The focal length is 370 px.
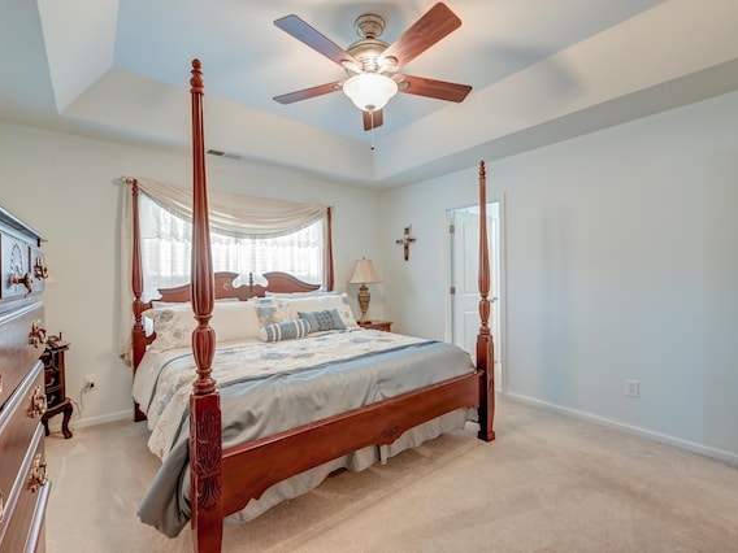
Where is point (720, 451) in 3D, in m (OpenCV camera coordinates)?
(2.34, 1.16, 2.46)

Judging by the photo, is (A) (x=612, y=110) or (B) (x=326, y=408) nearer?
(B) (x=326, y=408)

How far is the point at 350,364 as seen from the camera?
2256 millimetres

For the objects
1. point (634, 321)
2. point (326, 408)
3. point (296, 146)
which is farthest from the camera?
point (296, 146)

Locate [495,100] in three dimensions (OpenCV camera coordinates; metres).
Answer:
(1.04, -1.45, 3.05)

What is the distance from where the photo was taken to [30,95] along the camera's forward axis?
239 centimetres

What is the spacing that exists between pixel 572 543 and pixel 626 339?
69.7 inches

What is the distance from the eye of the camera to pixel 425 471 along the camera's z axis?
232 cm

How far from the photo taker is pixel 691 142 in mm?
2573

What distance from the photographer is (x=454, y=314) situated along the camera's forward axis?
14.7ft

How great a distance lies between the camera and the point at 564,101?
2.68 m

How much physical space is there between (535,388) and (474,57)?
9.40ft

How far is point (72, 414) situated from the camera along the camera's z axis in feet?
9.76

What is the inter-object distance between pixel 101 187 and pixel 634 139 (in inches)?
171

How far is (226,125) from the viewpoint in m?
3.32

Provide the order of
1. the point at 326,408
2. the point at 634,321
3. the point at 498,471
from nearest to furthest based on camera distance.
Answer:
the point at 326,408 → the point at 498,471 → the point at 634,321

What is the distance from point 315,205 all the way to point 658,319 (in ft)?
11.3

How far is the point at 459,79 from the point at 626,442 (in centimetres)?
301

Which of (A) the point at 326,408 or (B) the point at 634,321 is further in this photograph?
(B) the point at 634,321

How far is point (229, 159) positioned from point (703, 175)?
3.90 m

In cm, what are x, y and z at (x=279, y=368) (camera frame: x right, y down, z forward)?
(-53, 54, 220)

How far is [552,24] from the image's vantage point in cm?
226

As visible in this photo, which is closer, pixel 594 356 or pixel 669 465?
pixel 669 465
